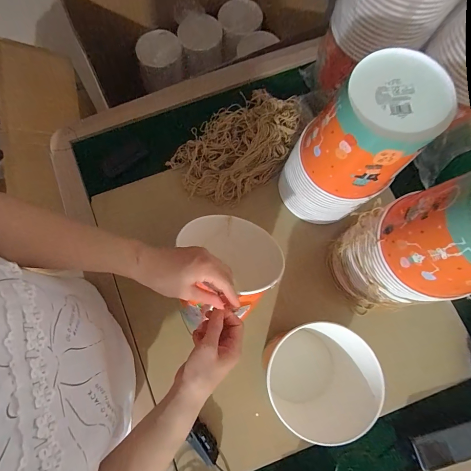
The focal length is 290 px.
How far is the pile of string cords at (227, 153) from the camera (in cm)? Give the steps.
Edges: (185, 189), (299, 101)
True size: about 30.2 cm
Apparent size = sqrt((299 - 185)^2 + (189 - 101)^2) = 144 px
Distance from the camera = focal length * true size / apparent size = 290 * 30.2 / 144 = 60.8 cm
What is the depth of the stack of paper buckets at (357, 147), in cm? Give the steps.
Edges: (287, 210), (437, 63)
True size: about 34.1 cm
Apparent size = sqrt((437 - 287)^2 + (210 - 63)^2) = 210 px
Distance from the camera = focal length * true size / apparent size = 290 * 34.1 / 210 = 47.1 cm
